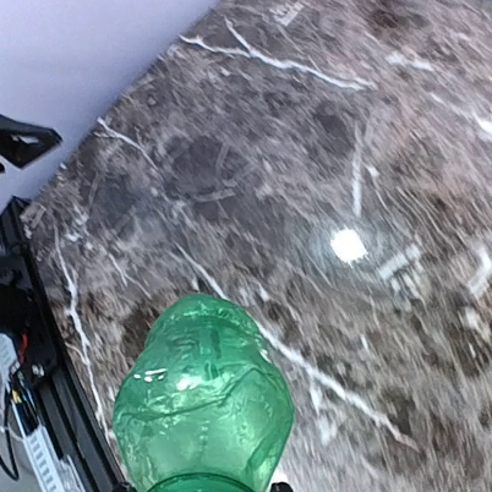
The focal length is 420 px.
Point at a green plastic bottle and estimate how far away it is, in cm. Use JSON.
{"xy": [203, 405], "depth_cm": 11.2}
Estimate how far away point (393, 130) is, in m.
0.316
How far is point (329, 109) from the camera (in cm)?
35.3
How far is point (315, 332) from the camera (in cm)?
31.7
